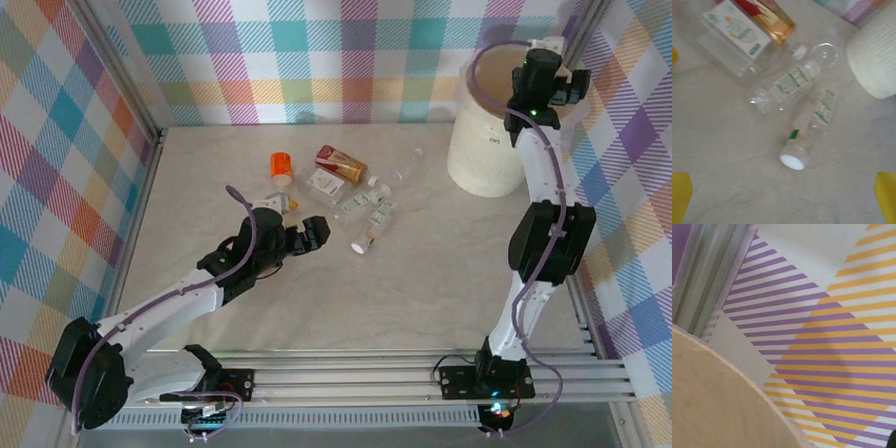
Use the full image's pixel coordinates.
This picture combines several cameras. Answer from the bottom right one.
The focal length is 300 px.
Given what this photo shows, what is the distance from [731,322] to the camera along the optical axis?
1.015 ft

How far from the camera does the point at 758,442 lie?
0.573 feet

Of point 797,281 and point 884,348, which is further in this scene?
point 797,281

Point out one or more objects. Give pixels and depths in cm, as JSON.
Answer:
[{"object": "plaid wall", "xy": [861, 303], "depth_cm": 22.2}, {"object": "metal post", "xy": [725, 226], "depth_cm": 26.5}]

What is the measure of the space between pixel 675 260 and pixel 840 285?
0.160 metres

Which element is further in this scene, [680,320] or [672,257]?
[680,320]

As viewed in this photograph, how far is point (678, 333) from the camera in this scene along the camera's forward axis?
175 millimetres

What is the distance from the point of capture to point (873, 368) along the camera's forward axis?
8.78 inches

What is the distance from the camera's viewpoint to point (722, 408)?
187 mm

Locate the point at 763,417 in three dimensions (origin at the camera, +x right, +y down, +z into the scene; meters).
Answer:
(-0.012, 0.046, 0.170)

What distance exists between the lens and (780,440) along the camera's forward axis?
0.164 meters

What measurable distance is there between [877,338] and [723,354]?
17.1 centimetres

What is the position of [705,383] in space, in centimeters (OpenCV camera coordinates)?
(-5.0, 3.0, 18.6)

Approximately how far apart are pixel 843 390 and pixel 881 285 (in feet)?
0.271

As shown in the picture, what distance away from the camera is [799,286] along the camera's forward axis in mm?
253

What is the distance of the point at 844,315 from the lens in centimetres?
23.1

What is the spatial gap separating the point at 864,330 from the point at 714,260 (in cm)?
15.2

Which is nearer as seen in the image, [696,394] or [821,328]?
[696,394]
